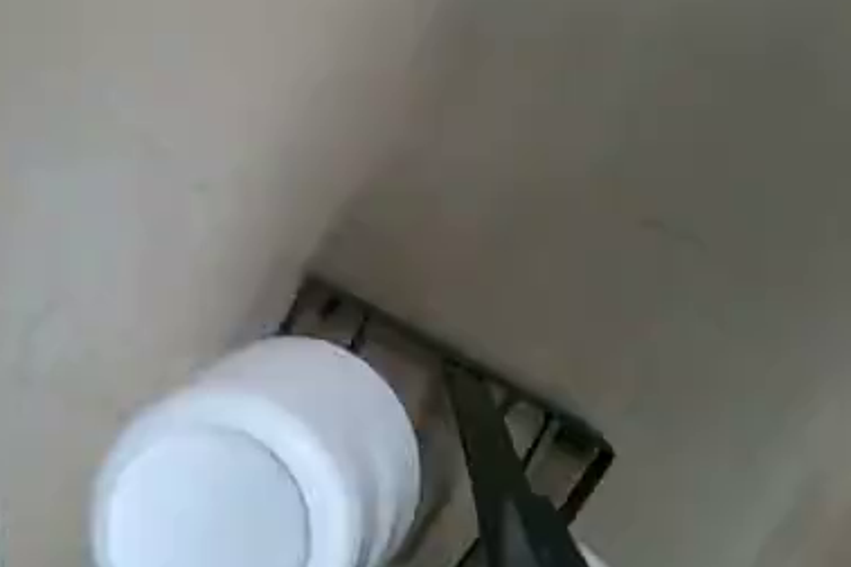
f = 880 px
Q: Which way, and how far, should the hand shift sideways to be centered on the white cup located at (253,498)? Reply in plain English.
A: That's 0.002 meters left.
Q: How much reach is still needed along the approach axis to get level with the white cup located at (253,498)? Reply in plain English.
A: Approx. 0.022 meters.
